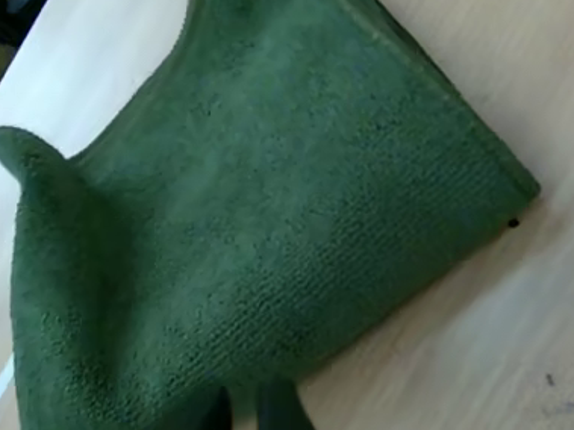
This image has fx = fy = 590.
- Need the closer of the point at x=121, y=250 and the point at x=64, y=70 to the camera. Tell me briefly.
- the point at x=121, y=250
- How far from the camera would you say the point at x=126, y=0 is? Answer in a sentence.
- I'd say 38.8 centimetres.
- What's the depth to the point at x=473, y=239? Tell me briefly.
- Looks like 17.2 centimetres.
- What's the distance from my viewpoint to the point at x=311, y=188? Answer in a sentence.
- It's roughly 18.6 centimetres from the lens.
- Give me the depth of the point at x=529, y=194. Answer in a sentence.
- It's 16.0 centimetres away.
